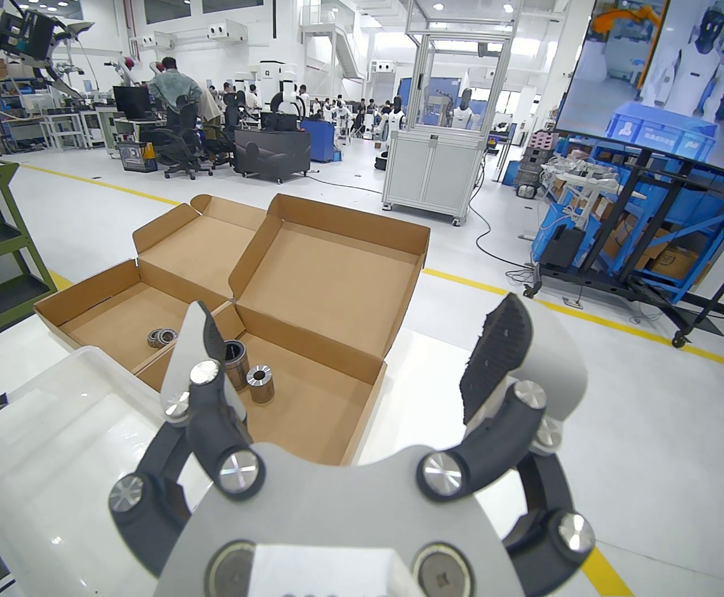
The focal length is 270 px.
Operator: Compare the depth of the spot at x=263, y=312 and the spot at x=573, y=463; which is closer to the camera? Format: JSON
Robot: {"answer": "spot at x=263, y=312"}
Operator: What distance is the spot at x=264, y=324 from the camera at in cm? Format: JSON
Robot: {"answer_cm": 51.9}
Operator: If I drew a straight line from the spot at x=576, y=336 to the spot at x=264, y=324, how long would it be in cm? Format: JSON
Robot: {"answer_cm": 176.3}
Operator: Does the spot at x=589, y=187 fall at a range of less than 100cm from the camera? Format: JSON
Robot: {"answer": false}
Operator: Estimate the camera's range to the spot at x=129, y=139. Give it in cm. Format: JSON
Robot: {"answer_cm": 323.6}
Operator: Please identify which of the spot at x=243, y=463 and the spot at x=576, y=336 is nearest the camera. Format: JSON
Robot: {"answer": "spot at x=243, y=463"}
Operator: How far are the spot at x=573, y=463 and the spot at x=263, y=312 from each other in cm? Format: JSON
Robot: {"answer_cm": 121.2}
